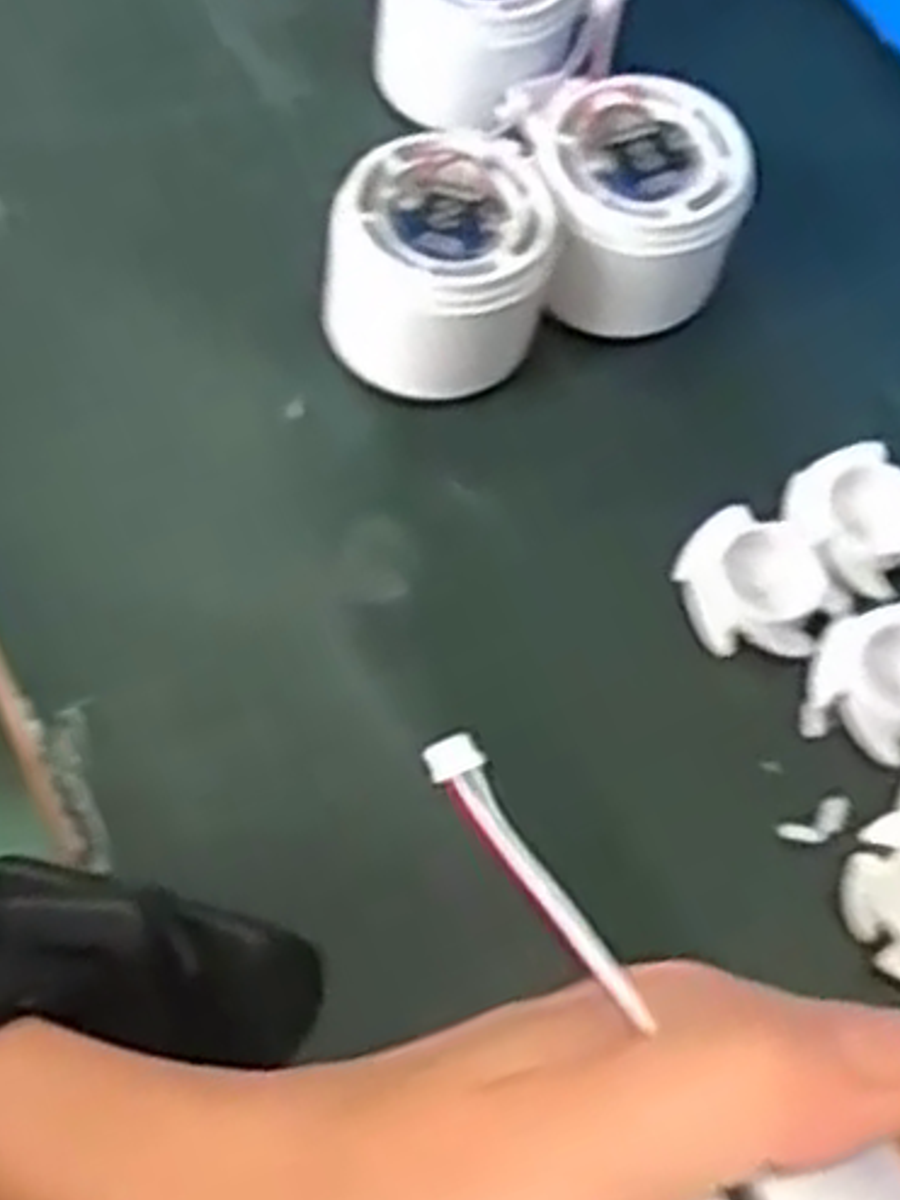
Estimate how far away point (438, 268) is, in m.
0.432
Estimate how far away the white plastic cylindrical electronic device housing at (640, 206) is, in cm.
46.6
